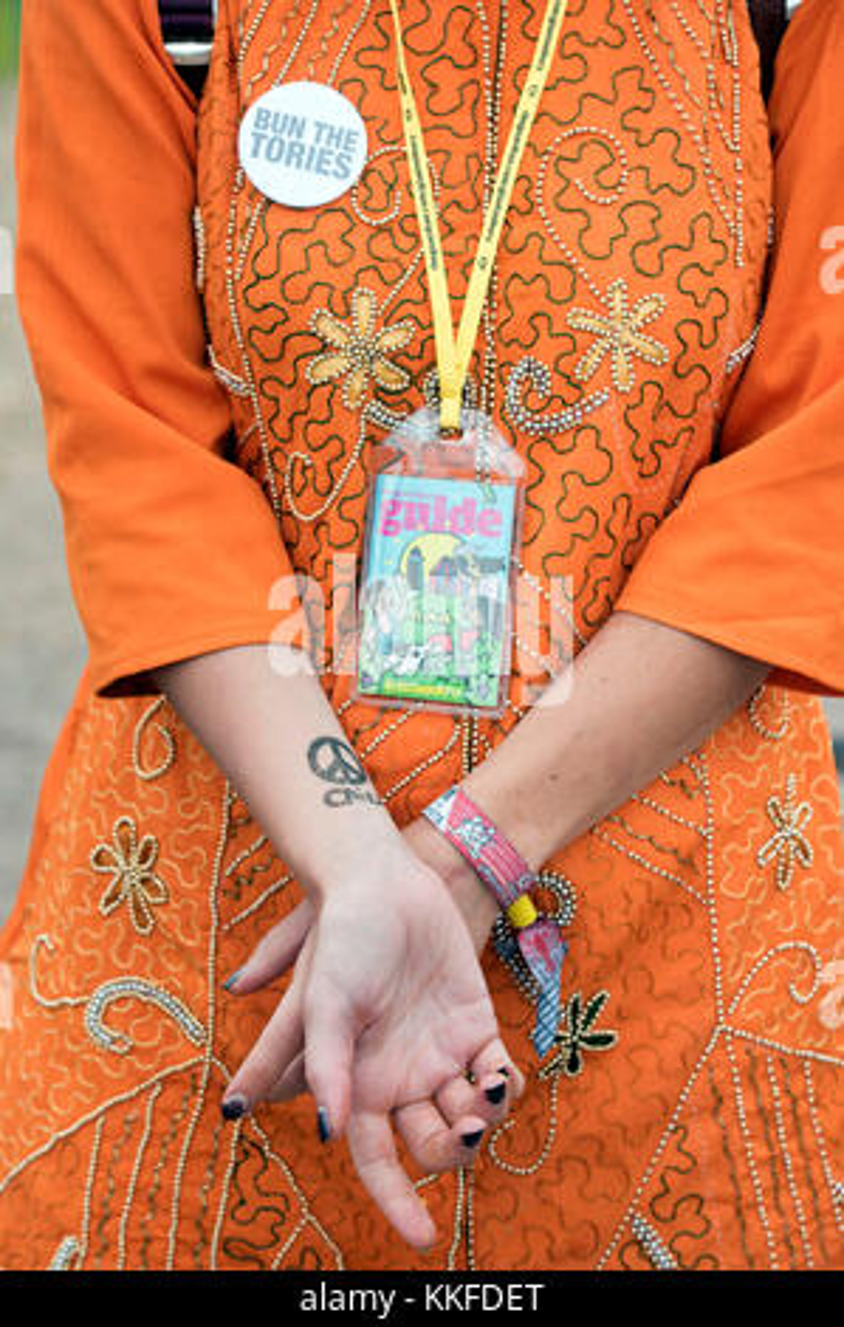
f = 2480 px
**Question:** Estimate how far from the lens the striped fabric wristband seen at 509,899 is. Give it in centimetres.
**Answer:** 112.6 centimetres

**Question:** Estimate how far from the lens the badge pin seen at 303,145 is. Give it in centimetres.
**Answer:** 115.6 centimetres

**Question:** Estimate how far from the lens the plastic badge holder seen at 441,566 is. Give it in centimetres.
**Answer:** 115.2 centimetres

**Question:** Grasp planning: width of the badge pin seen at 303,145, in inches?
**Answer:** 2.3 inches

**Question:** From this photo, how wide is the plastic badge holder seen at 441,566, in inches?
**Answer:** 2.7 inches

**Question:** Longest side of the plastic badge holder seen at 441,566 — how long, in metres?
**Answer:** 0.139 metres

